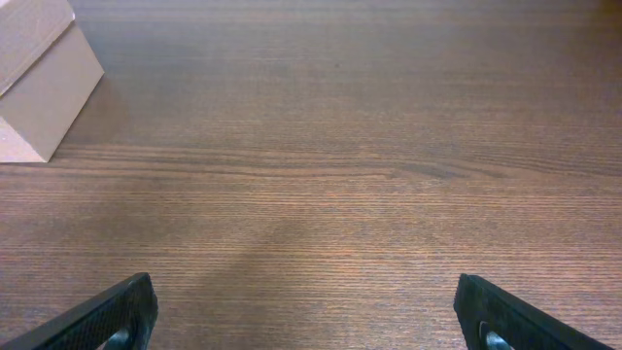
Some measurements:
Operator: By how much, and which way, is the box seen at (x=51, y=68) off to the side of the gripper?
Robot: That's 22.5 centimetres to the left.
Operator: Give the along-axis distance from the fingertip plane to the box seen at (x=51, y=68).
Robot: It's 21.1 centimetres.
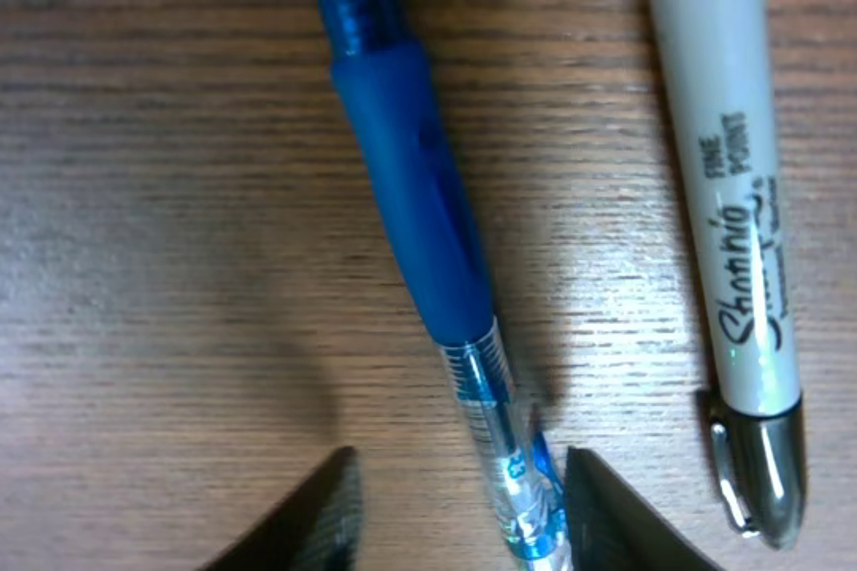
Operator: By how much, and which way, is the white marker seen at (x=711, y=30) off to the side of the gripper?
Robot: That's 2.7 centimetres to the right.
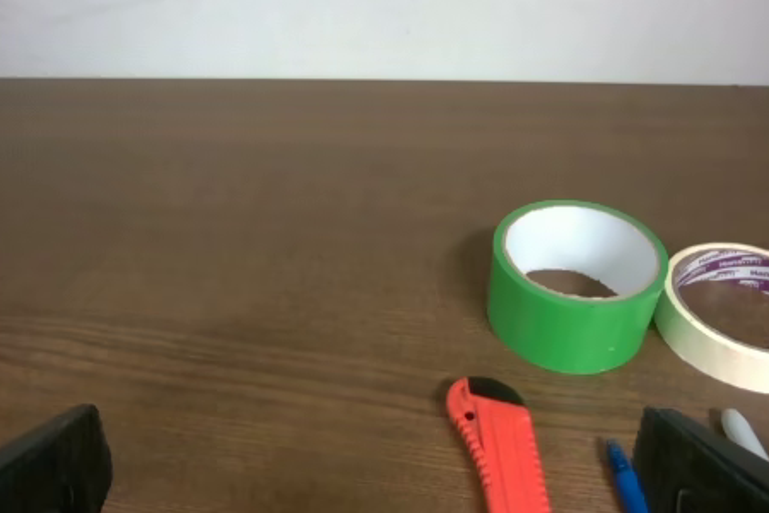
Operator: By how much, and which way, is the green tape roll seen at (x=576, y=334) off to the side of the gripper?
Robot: That's 9.8 centimetres to the right.
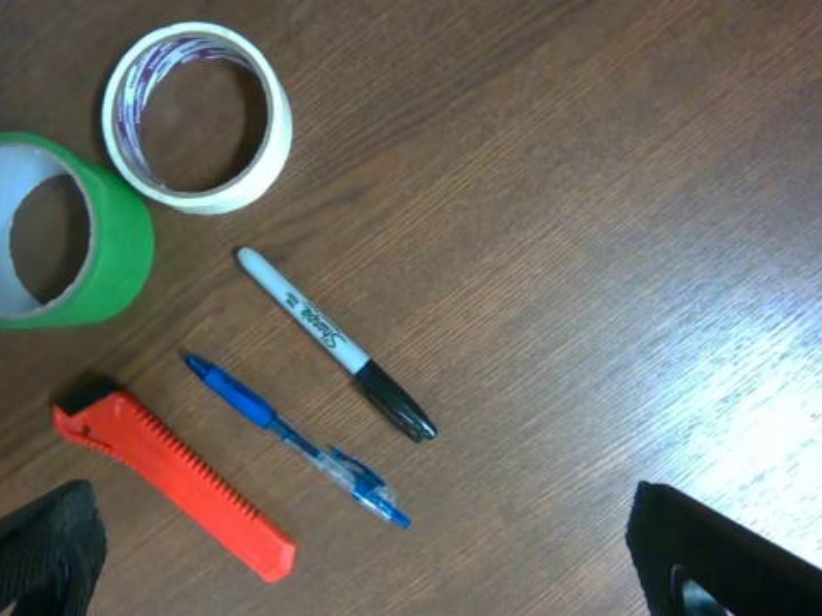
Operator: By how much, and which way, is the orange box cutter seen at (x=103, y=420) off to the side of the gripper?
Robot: That's 13.7 centimetres to the left.
